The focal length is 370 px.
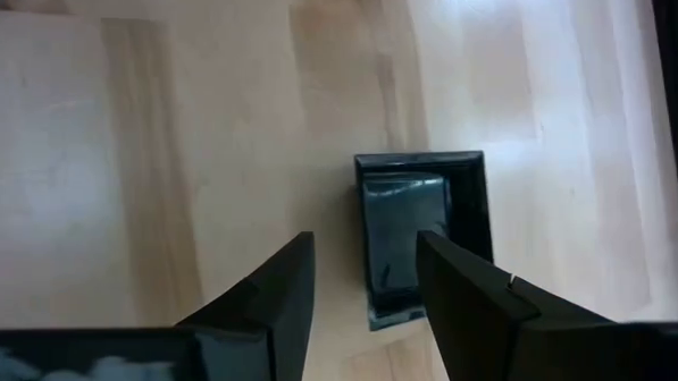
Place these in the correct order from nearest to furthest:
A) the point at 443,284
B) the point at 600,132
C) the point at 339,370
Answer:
the point at 443,284, the point at 339,370, the point at 600,132

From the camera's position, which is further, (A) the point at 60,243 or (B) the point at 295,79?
(B) the point at 295,79

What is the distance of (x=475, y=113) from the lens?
0.587 feet

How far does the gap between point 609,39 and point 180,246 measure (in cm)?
27.5

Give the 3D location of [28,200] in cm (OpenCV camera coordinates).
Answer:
(-8.8, 0.3, 10.4)

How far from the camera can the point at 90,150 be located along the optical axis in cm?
11.1

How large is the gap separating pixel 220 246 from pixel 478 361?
0.088 meters

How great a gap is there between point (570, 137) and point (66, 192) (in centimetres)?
23.9

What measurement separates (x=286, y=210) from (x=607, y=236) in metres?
0.199

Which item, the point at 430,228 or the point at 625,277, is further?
the point at 625,277

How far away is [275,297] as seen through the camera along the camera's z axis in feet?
0.219

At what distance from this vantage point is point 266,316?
0.061m

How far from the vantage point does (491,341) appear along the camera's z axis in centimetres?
6.6

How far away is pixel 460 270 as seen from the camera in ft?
0.257

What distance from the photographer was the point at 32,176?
0.343 feet

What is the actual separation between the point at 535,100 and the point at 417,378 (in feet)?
0.506

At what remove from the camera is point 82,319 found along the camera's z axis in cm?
10.7

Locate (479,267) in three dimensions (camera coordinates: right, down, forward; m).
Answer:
(0.031, 0.017, 0.080)

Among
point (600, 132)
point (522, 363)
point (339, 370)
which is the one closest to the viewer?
point (522, 363)

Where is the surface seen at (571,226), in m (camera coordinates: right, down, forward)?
(0.131, 0.020, 0.206)

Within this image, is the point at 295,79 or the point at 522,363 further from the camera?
the point at 295,79

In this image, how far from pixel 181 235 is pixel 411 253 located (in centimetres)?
9.0

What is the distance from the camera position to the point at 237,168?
0.130m
